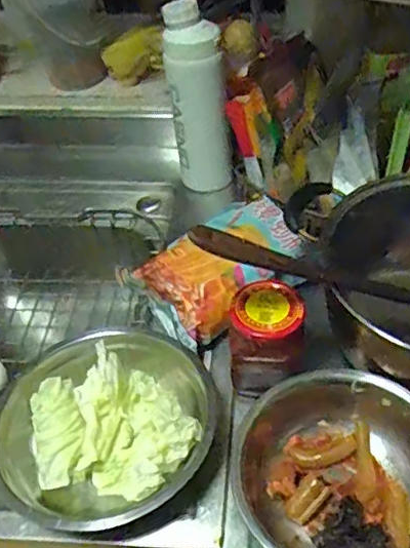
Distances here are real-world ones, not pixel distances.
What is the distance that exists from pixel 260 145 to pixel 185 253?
19.3cm

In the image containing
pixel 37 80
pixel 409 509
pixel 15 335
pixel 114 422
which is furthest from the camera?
pixel 37 80

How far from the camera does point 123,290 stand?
837 mm

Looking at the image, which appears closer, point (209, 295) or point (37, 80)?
point (209, 295)

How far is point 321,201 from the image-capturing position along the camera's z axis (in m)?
0.62

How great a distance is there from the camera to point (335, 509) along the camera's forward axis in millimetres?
517

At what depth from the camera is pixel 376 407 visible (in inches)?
21.68

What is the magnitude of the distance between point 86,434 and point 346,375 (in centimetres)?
25.1

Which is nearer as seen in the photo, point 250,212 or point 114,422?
point 114,422

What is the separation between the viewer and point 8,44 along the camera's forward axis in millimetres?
859

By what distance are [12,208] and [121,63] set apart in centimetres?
27.2

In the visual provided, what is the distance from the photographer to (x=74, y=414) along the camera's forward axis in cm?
57.3

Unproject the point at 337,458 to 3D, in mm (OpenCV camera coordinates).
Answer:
(125, 173, 547)

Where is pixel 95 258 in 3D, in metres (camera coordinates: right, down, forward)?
(-0.160, -0.023, 0.893)

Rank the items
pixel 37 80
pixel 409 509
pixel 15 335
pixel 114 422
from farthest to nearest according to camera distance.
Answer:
pixel 37 80 > pixel 15 335 > pixel 114 422 > pixel 409 509

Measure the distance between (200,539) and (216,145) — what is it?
0.50 metres

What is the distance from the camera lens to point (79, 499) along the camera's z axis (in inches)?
21.67

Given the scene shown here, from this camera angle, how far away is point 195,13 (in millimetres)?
732

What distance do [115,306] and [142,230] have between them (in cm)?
11.4

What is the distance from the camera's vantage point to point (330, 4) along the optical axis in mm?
612

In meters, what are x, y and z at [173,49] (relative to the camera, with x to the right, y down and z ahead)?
(-0.036, -0.265, 0.719)

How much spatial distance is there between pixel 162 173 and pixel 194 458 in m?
0.52

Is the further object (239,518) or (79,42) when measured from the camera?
(79,42)
